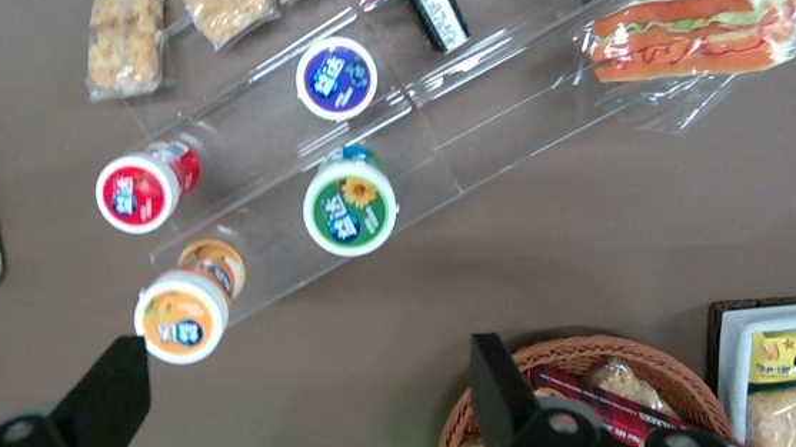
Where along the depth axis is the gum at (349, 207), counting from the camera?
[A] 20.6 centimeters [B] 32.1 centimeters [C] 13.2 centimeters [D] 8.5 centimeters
B
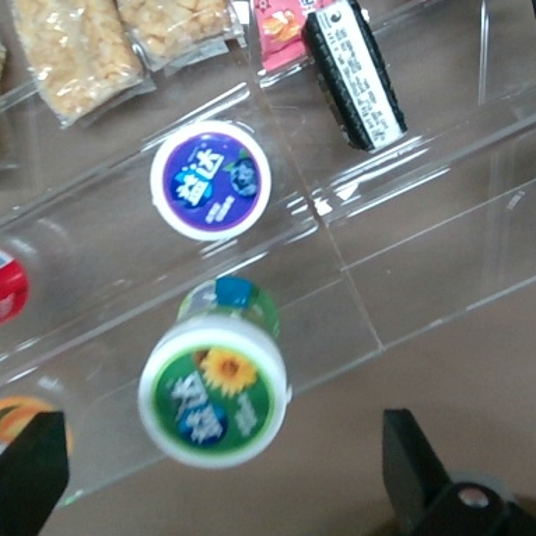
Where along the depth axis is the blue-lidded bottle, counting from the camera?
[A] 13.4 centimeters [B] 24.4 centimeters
B
